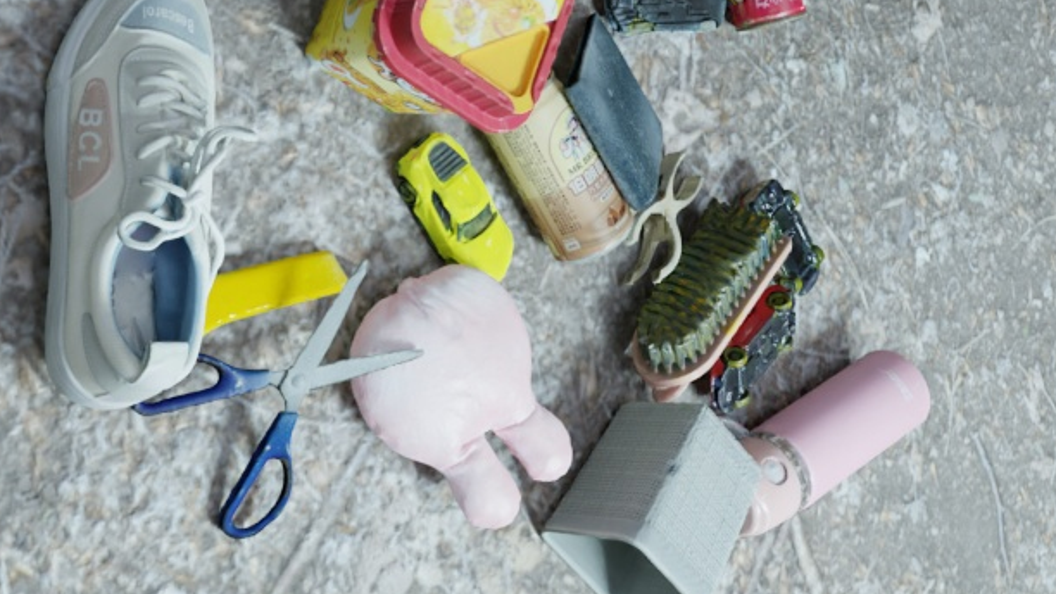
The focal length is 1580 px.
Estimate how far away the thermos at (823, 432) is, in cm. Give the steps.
Edge pixels: (742, 527), (931, 398)
Real size parallel to the image plane ~ 16.4 cm
Apparent size = sqrt((931 - 742)**2 + (527 - 398)**2) = 229 px
Distance = focal length * real size / apparent size = 1580 * 16.4 / 229 = 113.2 cm
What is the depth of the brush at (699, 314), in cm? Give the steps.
Edge pixels: (773, 219), (652, 395)
Real size parallel to the image plane ~ 14.6 cm
Apparent size = sqrt((773 - 652)**2 + (395 - 219)**2) = 214 px
Distance = focal length * real size / apparent size = 1580 * 14.6 / 214 = 107.8 cm
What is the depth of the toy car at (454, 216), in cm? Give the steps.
Edge pixels: (414, 144), (501, 281)
Real size parallel to the image plane ~ 10.0 cm
Apparent size = sqrt((501 - 414)**2 + (281 - 144)**2) = 162 px
Distance = focal length * real size / apparent size = 1580 * 10.0 / 162 = 97.5 cm
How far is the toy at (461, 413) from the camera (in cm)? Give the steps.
Edge pixels: (388, 295), (557, 480)
Real size parallel to the image plane ~ 15.1 cm
Apparent size = sqrt((557 - 388)**2 + (480 - 295)**2) = 251 px
Distance = focal length * real size / apparent size = 1580 * 15.1 / 251 = 95.1 cm
